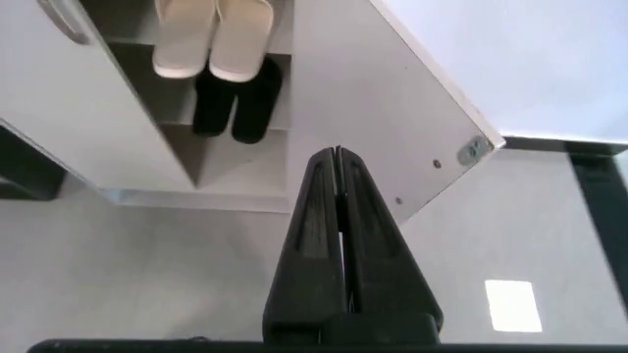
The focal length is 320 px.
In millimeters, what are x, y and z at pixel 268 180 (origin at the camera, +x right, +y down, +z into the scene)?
(-122, 15, 881)

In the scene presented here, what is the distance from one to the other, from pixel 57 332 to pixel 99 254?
205 millimetres

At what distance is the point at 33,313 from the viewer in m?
0.83

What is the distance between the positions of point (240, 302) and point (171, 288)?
0.20 m

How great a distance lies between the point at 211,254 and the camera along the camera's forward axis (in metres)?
0.92

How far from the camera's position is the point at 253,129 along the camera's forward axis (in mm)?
696

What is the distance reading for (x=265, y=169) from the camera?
0.89 m

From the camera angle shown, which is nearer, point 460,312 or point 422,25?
point 422,25

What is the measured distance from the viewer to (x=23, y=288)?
859 mm

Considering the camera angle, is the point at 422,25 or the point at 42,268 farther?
the point at 42,268

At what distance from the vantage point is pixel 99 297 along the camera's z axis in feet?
2.81

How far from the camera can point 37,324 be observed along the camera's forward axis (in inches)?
32.52

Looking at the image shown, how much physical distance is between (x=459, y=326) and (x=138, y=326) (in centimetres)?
85.8

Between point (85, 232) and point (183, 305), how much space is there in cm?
37.3

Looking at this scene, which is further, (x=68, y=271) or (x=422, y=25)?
(x=68, y=271)

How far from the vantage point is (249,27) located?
0.53 metres

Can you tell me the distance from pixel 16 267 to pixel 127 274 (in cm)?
30.7

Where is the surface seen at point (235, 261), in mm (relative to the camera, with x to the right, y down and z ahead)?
(-219, 245, 913)

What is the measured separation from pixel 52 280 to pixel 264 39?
2.915 ft

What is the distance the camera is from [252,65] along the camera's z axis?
1.635 feet

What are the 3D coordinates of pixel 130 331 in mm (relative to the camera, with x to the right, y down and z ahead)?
(-474, 408, 827)
